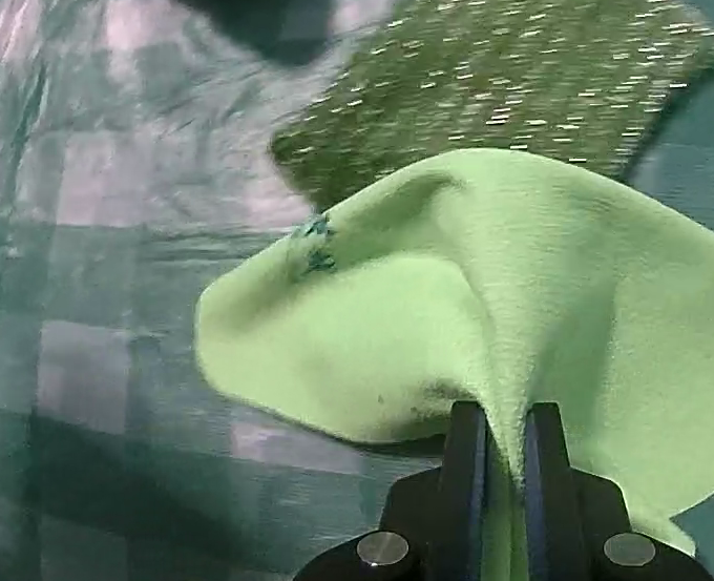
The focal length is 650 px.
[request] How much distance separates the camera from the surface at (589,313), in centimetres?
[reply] around 11.7 cm
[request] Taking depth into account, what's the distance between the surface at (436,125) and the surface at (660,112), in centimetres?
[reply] around 5.9 cm
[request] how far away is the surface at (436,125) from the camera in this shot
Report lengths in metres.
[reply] around 0.152 m
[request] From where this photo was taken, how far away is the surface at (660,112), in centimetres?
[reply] around 14.9 cm
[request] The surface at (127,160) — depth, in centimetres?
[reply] around 18.6 cm
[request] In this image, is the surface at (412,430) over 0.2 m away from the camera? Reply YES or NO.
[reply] NO
